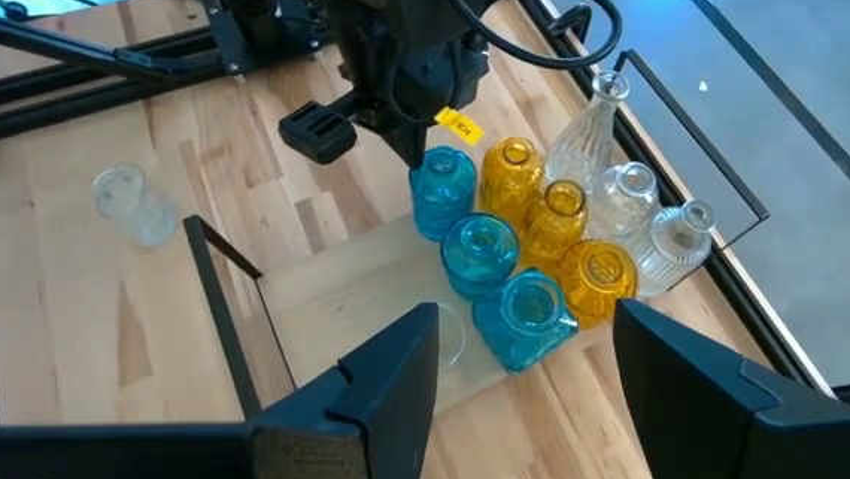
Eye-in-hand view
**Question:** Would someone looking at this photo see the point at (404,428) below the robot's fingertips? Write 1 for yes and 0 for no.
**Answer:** 1

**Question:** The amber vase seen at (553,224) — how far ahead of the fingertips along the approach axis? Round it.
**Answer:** 12in

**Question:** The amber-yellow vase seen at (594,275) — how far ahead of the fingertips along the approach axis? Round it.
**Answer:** 11in

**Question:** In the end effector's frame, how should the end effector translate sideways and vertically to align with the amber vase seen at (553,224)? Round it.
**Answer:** Right by 2in / down by 3in

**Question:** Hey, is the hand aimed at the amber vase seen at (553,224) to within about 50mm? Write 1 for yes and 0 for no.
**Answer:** 0

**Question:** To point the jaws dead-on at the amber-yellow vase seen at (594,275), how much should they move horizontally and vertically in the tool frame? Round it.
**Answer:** Right by 3in / down by 4in

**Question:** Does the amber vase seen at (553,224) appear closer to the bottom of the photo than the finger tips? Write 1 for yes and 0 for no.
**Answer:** 0

